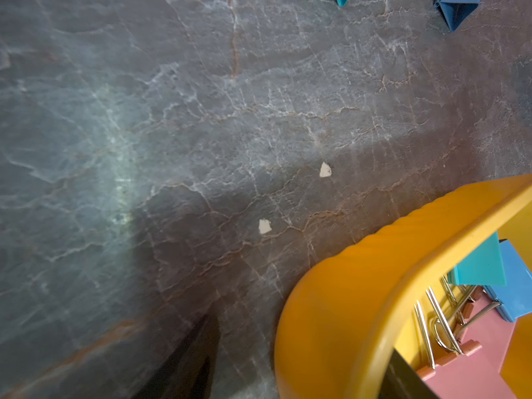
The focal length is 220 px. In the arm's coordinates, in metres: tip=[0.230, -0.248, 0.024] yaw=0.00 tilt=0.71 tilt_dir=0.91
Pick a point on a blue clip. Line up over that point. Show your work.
Blue clip: pixel (522, 297)
Going straight down, the gripper lands at: (277, 318)
Gap right in the image ~ 0.185 m
Gap up in the image ~ -0.013 m (measured in the arm's xy plane; from this camera angle, the point appears above the landing spot)
Image right, in the arm's axes = (cos(yaw), sin(yaw)) = (cos(0.00), sin(0.00)) = (1.000, 0.000)
Image up, in the arm's axes = (-sin(yaw), cos(yaw)) = (0.000, 1.000)
Move = gap right * image right + gap up * image up = 0.185 * (1.000, 0.000) + (-0.013) * (0.000, 1.000) = (0.185, -0.013) m
New position = tip + move = (0.230, -0.248) + (0.185, -0.013) = (0.415, -0.261) m
Distance to move = sqrt(0.185**2 + (-0.013)**2) = 0.185 m
Lined up to begin with (within 0.02 m)? 0.185 >= 0.02, so no
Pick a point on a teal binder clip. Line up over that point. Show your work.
Teal binder clip: pixel (480, 269)
Going straight down, the gripper lands at: (277, 318)
Gap right in the image ~ 0.138 m
Gap up in the image ~ 0.009 m
Image right, in the arm's axes = (cos(yaw), sin(yaw)) = (cos(0.00), sin(0.00)) = (1.000, 0.000)
Image up, in the arm's axes = (-sin(yaw), cos(yaw)) = (0.000, 1.000)
Move = gap right * image right + gap up * image up = 0.138 * (1.000, 0.000) + 0.009 * (0.000, 1.000) = (0.138, 0.009) m
New position = tip + move = (0.230, -0.248) + (0.138, 0.009) = (0.368, -0.239) m
Distance to move = sqrt(0.138**2 + 0.009**2) = 0.138 m
Lined up to begin with (within 0.02 m)? 0.138 >= 0.02, so no
